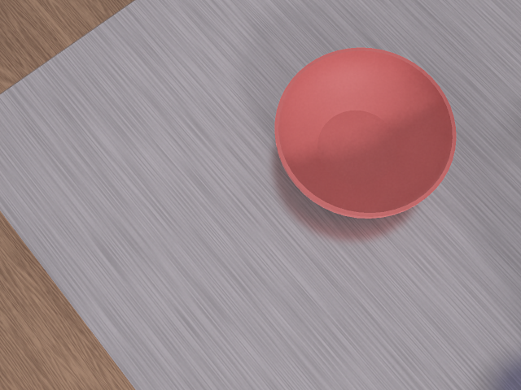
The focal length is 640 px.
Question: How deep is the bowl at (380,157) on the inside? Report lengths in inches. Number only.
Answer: 1.1

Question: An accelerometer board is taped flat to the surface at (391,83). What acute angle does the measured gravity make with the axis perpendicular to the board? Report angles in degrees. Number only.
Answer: 46

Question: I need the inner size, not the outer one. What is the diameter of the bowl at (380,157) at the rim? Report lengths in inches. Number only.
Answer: 3.6

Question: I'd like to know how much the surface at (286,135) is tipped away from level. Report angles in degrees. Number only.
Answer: 51

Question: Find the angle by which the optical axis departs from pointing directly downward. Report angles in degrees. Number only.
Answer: 16

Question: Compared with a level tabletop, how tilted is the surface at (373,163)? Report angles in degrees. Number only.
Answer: 0

